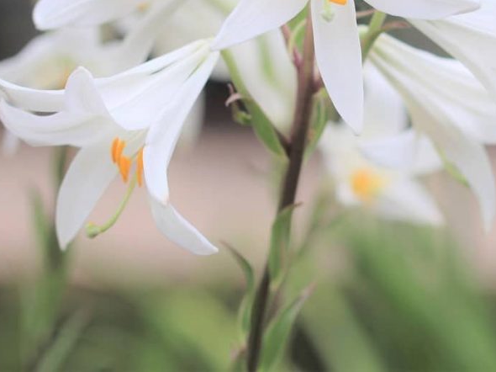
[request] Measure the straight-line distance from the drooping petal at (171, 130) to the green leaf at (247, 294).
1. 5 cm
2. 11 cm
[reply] 1. 5 cm
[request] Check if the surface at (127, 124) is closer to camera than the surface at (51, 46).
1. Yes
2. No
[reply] 1. Yes
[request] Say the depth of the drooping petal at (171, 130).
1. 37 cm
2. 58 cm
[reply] 1. 37 cm
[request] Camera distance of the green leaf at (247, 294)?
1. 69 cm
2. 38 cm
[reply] 2. 38 cm
